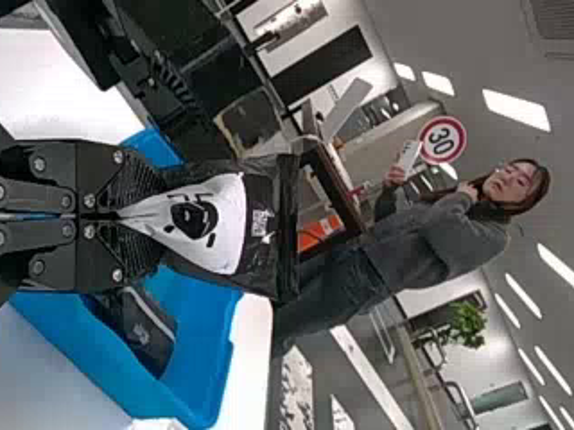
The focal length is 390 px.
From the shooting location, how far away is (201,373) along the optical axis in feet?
1.28

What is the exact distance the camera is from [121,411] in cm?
35.0

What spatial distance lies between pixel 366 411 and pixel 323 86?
499.2cm

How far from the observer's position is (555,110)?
3.28 m

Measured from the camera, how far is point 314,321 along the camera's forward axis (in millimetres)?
1288

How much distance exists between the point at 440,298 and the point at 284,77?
16.090 ft

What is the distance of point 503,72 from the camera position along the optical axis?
3.75 metres

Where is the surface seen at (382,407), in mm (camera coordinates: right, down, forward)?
(1032, 2078, 4177)

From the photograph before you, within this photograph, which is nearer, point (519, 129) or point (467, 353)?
point (519, 129)

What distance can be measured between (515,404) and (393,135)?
16.248 feet

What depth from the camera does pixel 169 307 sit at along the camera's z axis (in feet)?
1.58

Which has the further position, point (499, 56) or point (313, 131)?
point (499, 56)

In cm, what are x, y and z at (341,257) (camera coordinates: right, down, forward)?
(18.2, 14.0, 129.8)

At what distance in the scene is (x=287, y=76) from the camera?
21.377 ft

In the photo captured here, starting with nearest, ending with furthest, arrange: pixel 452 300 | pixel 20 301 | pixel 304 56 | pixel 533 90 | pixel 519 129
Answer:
pixel 20 301
pixel 533 90
pixel 519 129
pixel 304 56
pixel 452 300

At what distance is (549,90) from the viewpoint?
3.21m

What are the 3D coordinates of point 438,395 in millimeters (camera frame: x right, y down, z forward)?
(2605, 3104, 6664)

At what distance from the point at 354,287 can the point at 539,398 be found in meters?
7.14

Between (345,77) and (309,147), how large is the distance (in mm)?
5795

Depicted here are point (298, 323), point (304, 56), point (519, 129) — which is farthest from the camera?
point (304, 56)

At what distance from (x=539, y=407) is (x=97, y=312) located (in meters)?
8.04

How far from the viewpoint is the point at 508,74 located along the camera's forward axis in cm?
368.3

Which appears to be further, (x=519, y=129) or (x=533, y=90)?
(x=519, y=129)
